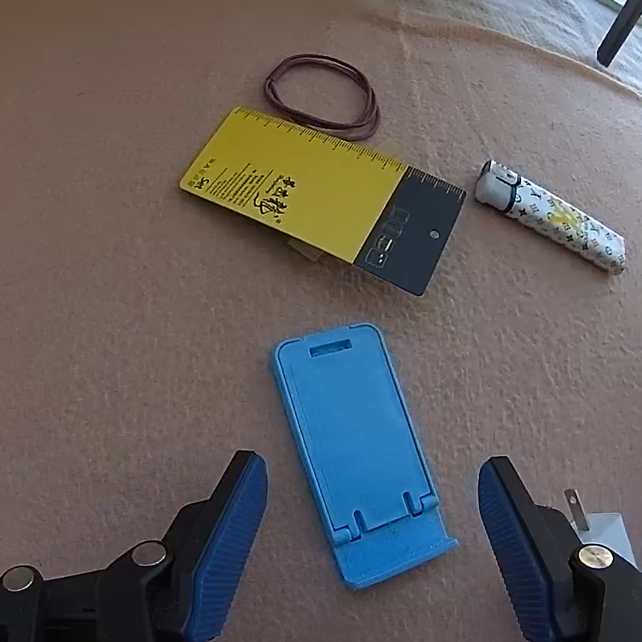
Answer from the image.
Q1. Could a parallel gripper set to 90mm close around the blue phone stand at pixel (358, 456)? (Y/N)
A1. Y.

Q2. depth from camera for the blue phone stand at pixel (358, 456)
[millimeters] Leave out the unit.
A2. 137

